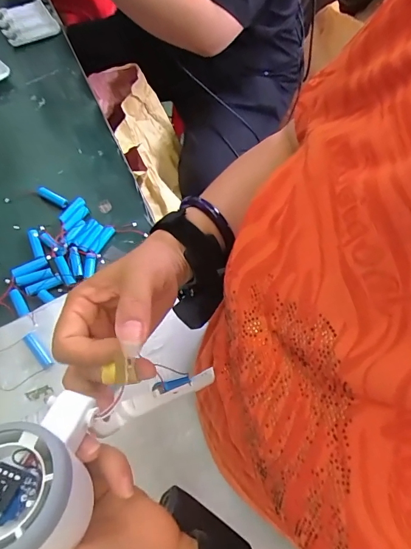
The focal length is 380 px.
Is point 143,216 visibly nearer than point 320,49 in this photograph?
Yes

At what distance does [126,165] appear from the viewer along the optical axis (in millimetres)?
646

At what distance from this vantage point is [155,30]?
676 mm

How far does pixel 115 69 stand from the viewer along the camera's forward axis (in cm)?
84.1

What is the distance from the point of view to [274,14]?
32.69 inches

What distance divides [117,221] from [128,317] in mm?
384

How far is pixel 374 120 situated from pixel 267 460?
0.198m

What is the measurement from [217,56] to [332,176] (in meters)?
0.665

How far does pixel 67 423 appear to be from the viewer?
0.664 feet

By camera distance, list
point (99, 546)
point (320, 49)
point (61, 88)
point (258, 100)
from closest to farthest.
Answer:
point (99, 546), point (61, 88), point (258, 100), point (320, 49)

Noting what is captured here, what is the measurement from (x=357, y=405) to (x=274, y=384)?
0.053 m

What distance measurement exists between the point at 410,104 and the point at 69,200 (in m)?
0.518

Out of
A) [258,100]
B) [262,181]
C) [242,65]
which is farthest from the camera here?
[258,100]

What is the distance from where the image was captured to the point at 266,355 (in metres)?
0.237

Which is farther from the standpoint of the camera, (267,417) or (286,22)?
(286,22)

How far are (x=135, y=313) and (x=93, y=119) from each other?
0.526 metres

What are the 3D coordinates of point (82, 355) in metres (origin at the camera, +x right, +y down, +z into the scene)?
(-0.078, 0.052, 0.241)

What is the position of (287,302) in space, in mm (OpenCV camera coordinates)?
(50, 17, 228)

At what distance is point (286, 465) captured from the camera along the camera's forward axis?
8.13 inches

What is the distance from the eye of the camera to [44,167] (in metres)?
0.639

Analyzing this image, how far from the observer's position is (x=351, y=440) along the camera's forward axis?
0.184 meters

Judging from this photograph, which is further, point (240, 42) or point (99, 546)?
point (240, 42)

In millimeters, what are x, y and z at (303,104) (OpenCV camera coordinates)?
(82, -141, 315)
